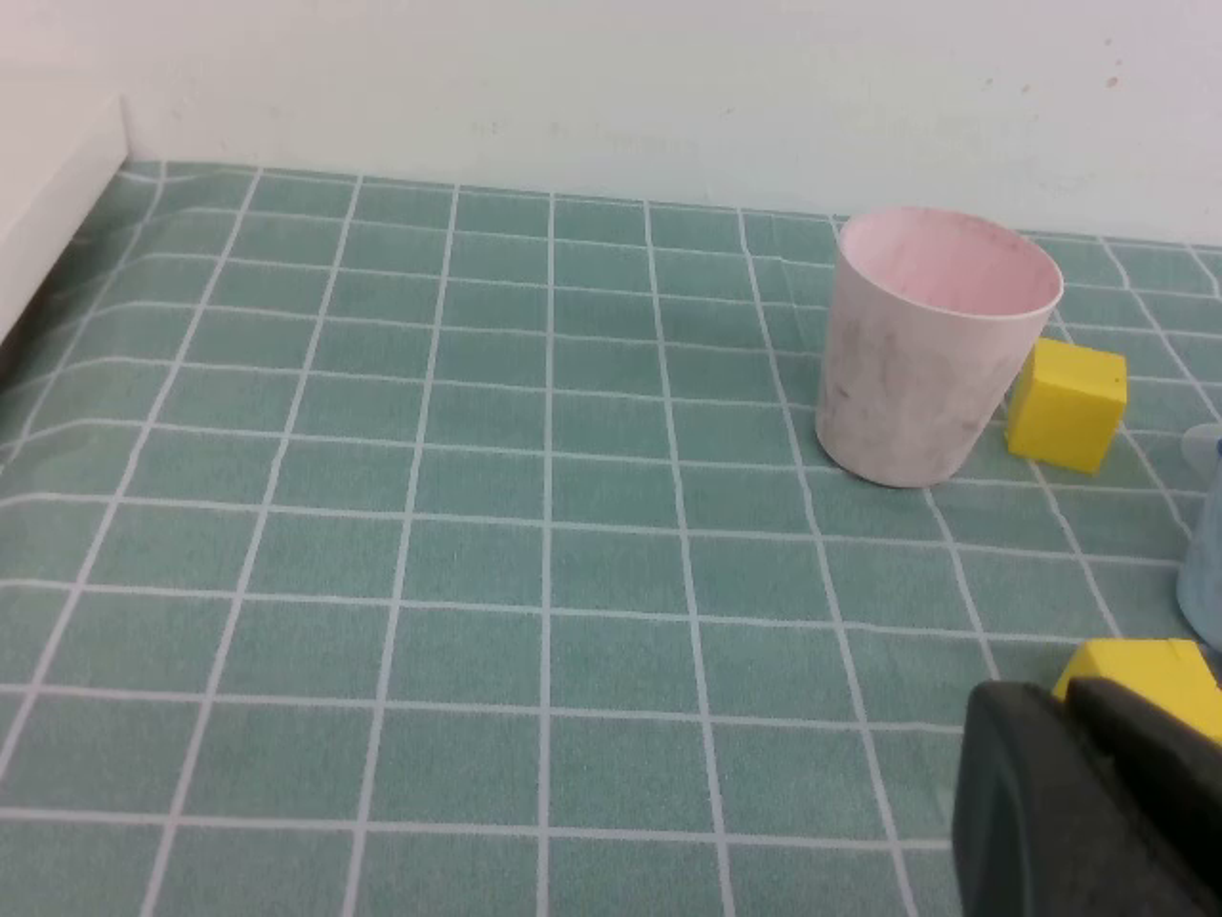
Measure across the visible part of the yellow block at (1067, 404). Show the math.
Real size: about 4.8 cm
Endpoints: (1052, 464), (1082, 349)
Size in pixels = sqrt((1082 - 1052)^2 + (464 - 349)^2) = 119 px
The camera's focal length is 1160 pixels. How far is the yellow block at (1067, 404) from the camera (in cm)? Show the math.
Depth = focal length * real size / size in pixels = 1160 * 4.8 / 119 = 46.8 cm
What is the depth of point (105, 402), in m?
0.436
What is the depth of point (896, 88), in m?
0.589
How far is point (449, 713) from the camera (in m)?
0.342
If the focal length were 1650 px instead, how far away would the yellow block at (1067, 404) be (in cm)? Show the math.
Depth = focal length * real size / size in pixels = 1650 * 4.8 / 119 = 66.6 cm
